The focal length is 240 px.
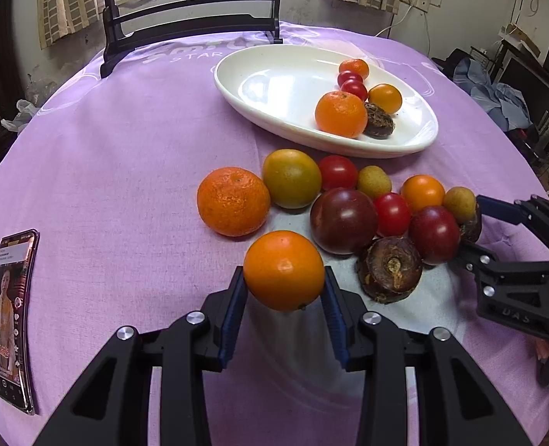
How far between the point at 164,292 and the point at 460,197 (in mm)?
196

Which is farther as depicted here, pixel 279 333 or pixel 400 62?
pixel 400 62

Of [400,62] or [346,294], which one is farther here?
[400,62]

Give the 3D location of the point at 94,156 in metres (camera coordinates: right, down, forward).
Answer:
(-0.178, -0.063, 0.177)

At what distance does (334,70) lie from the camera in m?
0.283

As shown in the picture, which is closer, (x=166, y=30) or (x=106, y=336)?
(x=106, y=336)

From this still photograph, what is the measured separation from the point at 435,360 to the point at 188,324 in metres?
0.083

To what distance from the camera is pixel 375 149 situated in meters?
0.152

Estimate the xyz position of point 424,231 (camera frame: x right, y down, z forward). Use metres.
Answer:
(0.094, 0.006, 0.129)

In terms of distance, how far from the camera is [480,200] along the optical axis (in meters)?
0.158

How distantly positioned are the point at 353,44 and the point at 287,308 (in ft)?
1.675

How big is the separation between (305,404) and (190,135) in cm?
21.9

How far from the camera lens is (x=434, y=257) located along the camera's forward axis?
124 millimetres

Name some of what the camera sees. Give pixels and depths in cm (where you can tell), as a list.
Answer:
- green-orange fruit (291, 178): 14.1 cm
- white oval plate (271, 123): 15.8 cm
- dark plum (343, 220): 12.3 cm
- black wooden stand (194, 26): 32.6 cm
- phone (12, 320)
- rough mandarin (233, 201): 12.5 cm

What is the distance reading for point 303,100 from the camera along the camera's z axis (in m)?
0.234

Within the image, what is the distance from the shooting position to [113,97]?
0.235 meters

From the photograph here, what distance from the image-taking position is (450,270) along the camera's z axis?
0.140m

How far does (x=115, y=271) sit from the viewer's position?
12.7 cm
